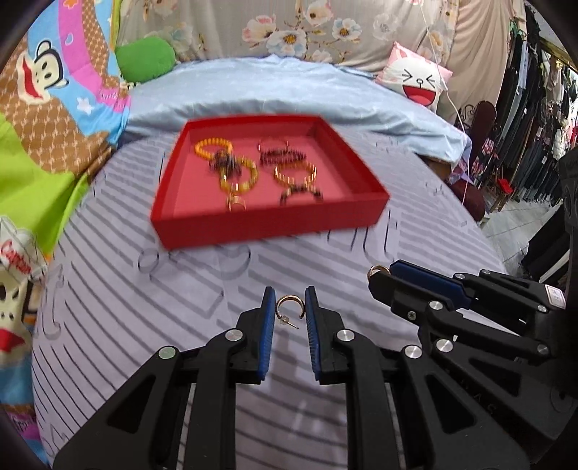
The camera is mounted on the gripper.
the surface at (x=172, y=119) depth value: 42 cm
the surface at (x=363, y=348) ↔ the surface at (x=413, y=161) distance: 45 cm
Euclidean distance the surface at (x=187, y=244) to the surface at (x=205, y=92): 49 cm
